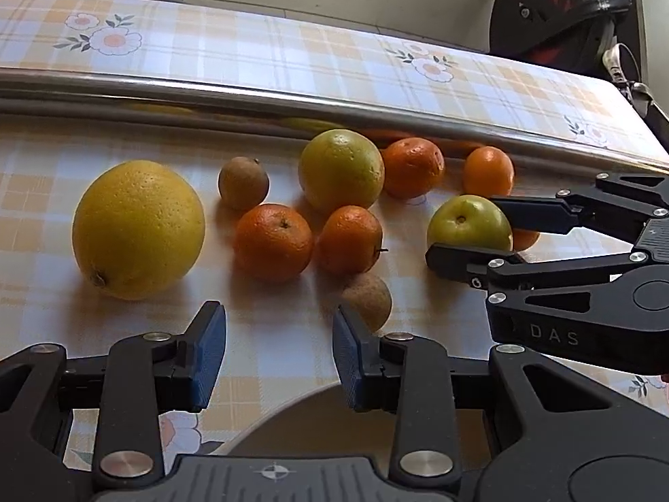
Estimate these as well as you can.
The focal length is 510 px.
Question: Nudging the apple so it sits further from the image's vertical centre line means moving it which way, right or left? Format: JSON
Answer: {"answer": "right"}

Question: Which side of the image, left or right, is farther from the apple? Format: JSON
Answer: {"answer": "left"}

